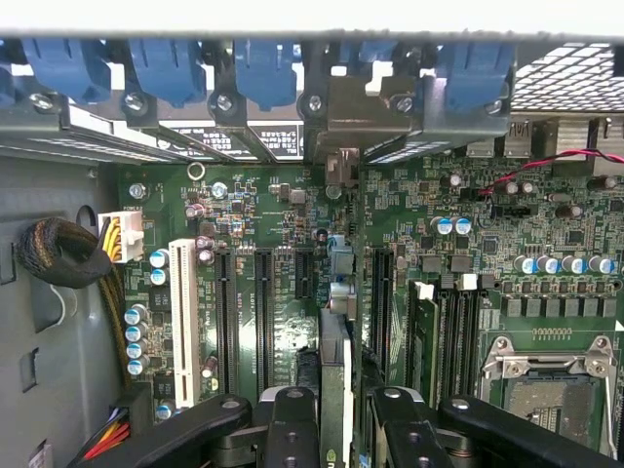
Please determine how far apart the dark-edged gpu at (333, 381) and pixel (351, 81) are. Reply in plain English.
Around 96 mm, point to point.
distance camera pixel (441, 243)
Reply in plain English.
About 201 mm.
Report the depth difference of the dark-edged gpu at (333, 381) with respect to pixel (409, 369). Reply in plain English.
My estimate is -77 mm.
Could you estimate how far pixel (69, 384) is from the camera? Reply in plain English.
Close to 167 mm.
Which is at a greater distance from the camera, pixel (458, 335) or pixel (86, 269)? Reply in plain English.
Pixel (458, 335) is the farther one.
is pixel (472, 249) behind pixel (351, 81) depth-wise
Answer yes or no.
Yes.
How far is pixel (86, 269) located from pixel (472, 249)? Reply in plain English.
They're about 181 mm apart.
